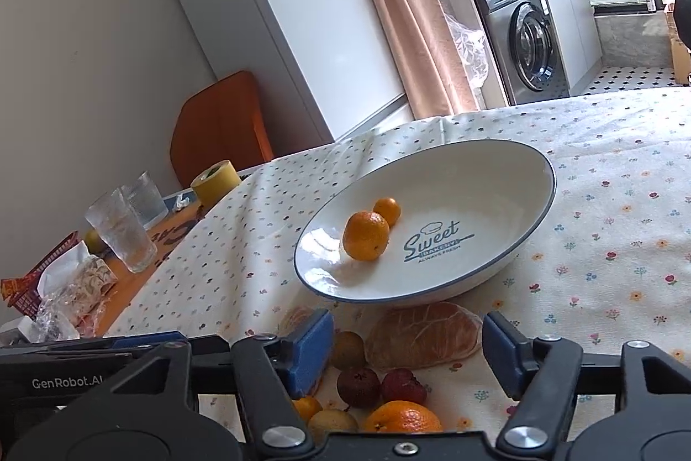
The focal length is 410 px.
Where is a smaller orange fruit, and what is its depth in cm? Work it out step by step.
Pixel: (367, 231)
Edge pixels: (357, 259), (374, 212)
Apparent size = sqrt((374 - 357)^2 + (259 - 212)^2) = 50 px
True size ≈ 4.0 cm
Distance = focal length * true size / apparent size = 410 * 4.0 / 50 = 32.8 cm
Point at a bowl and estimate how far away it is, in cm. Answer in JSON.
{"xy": [471, 199], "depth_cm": 35.1}
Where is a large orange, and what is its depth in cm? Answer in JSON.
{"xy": [398, 416], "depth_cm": 17.4}
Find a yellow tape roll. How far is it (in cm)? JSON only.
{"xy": [220, 179], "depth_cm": 61.5}
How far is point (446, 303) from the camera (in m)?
0.245
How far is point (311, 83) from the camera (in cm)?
106.0
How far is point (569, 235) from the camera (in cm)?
28.1
